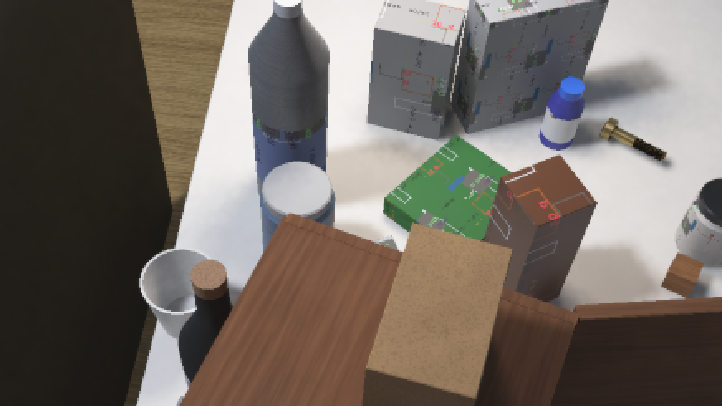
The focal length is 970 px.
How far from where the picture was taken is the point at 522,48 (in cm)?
122.2

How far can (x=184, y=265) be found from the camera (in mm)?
1109

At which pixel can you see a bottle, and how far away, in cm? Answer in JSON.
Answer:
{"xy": [563, 115], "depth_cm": 125.9}

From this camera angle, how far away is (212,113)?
1.323 metres

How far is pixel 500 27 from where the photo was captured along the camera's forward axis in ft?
3.860

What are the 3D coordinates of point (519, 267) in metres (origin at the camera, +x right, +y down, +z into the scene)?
(0.174, 0.071, 1.067)

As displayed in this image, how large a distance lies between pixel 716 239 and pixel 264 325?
654 millimetres

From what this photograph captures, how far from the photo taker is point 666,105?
137.2cm

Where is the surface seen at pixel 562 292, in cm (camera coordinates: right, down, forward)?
(24.4, 10.9, 117.7)

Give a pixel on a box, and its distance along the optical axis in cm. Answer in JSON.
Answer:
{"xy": [413, 65], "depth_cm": 121.9}

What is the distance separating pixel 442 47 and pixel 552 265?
0.296 m

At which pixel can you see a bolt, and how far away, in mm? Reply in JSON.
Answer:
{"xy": [630, 140], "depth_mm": 1303}

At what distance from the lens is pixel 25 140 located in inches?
52.20

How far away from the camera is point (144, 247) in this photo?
2063 mm

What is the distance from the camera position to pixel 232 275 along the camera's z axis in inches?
46.02
